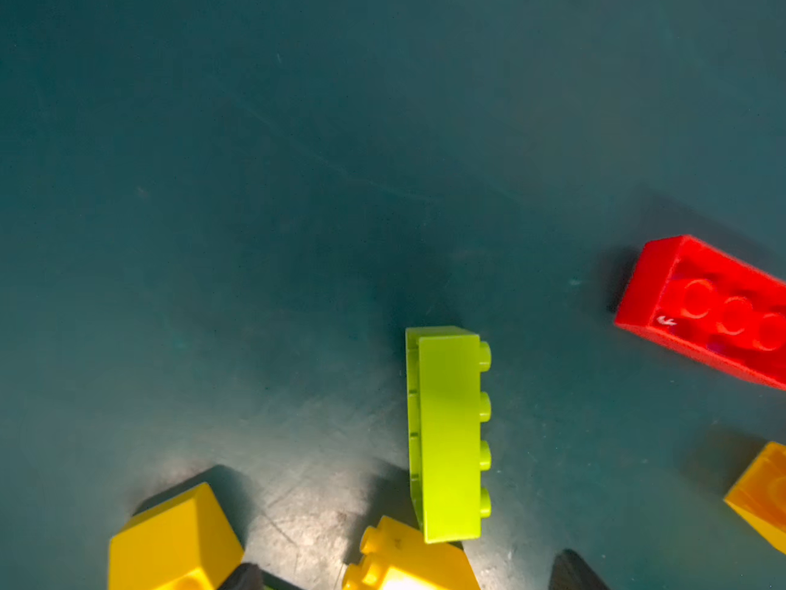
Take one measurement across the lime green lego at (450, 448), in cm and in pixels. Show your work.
Real size ≈ 6.7 cm
Opposite edges: (447, 326), (453, 540)
Size in the image = √((453 − 447)² + (540 − 326)²) = 214 px
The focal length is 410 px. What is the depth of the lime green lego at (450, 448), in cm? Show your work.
Depth = focal length × real size ÷ size in the image = 410 × 6.7 ÷ 214 = 12.8 cm
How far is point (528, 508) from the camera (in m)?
0.171
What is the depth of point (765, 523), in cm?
16.3
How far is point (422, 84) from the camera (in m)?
0.145
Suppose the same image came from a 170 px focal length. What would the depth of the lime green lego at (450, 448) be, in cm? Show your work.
Depth = focal length × real size ÷ size in the image = 170 × 6.7 ÷ 214 = 5.3 cm
